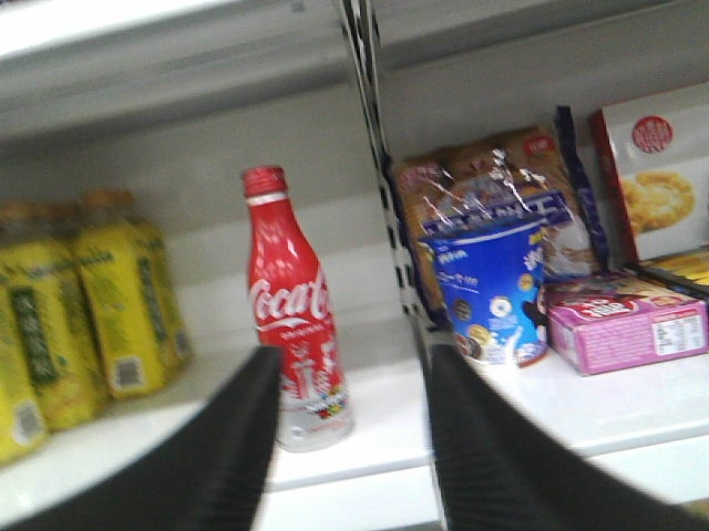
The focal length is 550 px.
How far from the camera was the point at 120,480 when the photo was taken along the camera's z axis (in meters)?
0.068

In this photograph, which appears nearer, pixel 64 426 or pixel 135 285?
pixel 64 426

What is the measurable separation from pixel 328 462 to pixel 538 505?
286 mm

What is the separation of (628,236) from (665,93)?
14.9cm

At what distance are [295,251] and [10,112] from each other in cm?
28.4

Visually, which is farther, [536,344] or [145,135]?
[145,135]

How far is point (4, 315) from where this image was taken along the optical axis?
0.444 metres

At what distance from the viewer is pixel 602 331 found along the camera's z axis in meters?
0.362

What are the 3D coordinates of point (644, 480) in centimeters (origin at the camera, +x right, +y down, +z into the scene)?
(14.0, 11.4, 27.0)

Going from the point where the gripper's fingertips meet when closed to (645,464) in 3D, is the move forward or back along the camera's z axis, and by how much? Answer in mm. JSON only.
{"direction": "forward", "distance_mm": 152}

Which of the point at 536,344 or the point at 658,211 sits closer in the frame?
the point at 536,344

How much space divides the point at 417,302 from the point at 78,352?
360mm

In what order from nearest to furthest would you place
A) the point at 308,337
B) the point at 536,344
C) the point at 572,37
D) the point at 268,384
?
the point at 268,384 → the point at 308,337 → the point at 536,344 → the point at 572,37

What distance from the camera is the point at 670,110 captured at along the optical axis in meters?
0.554

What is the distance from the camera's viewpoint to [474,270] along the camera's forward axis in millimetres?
393

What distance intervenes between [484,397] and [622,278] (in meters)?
0.412

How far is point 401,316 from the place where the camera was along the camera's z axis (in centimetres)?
64.8

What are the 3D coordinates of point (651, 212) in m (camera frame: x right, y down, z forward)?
(0.293, -0.035, 0.549)

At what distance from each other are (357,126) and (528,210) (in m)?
0.218

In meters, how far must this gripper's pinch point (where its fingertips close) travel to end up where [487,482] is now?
0.048

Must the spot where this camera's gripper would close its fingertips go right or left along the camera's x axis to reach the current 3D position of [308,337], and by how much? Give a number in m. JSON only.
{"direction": "left", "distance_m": 0.030}

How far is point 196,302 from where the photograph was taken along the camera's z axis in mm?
652

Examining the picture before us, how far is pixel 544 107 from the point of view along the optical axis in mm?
603

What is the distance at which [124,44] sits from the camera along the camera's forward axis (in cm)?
33.0

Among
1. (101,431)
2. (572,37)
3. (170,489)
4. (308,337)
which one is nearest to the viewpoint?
(170,489)

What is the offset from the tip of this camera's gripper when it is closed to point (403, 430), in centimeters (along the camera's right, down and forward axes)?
(3.0, 8.7, 23.0)

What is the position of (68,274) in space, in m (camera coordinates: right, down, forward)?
(-0.269, 0.025, 0.513)
